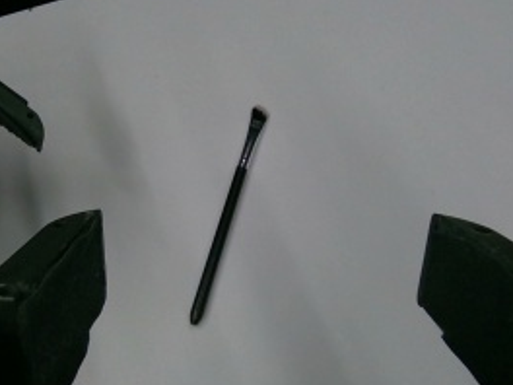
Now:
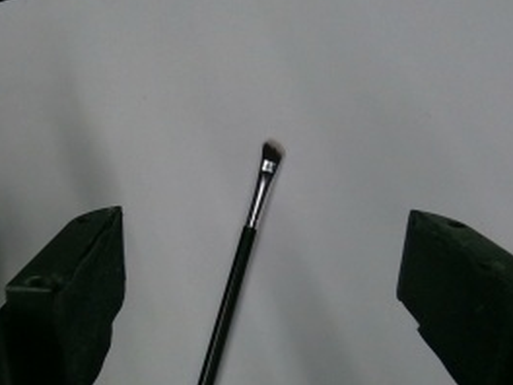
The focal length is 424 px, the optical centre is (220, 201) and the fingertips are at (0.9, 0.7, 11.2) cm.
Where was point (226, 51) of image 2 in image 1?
[222, 43]
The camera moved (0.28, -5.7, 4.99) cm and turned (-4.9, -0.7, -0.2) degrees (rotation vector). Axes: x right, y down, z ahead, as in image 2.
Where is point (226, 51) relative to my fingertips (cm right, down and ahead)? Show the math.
In image 1: (222, 43)
Lens distortion: small
Without the rotation = (222, 43) rotated by (4.9, 0.7, 0.2) degrees = (228, 0)
Disparity in y = 0 - 51 = -51 px
Pixels from centre = 0 - 201 = -201 px
Depth = (focal length * move down - pixels from centre * move ahead) / disparity = (424 * (-5.7) - (-201) * 4.99) / (-51) = (-2416.8 - (-1002.99)) / (-51) = -1413.81 / (-51) = 27.7 cm
Right of the camera = (x - centre x) * depth / focal length = (226 - 220) * 27.7 / 424 = 0.4 cm
Down from the camera = (y - centre y) * depth / focal length = (51 - 201) * 27.7 / 424 = -9.8 cm
Offset = (right, down, depth) - fingertips = (0.4, -9.8, 27.7) - (0.9, 0.7, 11.2) = (-0.5, -10.5, 16.5) cm
If I closed now, would that point be between the fingertips? no
